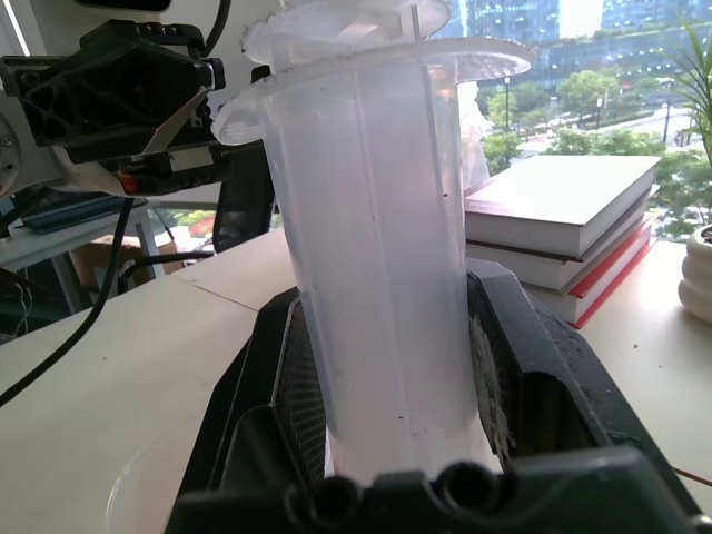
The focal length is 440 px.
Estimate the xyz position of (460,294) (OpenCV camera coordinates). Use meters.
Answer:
(0.021, 0.005, 0.083)

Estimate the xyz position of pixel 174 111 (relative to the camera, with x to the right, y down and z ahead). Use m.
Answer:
(-0.055, -0.048, 0.136)

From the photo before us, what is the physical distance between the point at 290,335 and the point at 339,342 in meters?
0.010

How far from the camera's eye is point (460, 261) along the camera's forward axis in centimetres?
8.1

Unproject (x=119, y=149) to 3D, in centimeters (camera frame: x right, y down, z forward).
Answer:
(-7.4, -3.8, 14.0)

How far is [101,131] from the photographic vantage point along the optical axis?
0.136 metres

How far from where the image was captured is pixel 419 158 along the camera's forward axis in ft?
0.244

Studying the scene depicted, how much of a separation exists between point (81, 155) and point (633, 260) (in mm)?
544

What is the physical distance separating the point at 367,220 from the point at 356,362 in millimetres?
28

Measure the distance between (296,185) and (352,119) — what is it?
1.5 cm

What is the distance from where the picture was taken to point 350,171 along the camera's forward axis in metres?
0.074

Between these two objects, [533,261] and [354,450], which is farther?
[533,261]

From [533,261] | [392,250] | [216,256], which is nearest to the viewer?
[392,250]

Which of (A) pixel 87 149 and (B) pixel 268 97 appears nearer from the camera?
(B) pixel 268 97

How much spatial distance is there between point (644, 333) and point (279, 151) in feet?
1.414

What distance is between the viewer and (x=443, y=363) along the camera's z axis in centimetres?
8.4

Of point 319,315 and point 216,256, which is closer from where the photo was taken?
point 319,315

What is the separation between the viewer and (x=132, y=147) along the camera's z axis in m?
0.139

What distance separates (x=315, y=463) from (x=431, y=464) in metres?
0.027

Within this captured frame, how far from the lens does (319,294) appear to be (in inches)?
3.27

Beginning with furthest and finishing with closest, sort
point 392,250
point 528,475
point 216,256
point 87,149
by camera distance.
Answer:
1. point 216,256
2. point 87,149
3. point 392,250
4. point 528,475

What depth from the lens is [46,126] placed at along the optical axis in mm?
141

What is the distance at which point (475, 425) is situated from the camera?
0.089 metres
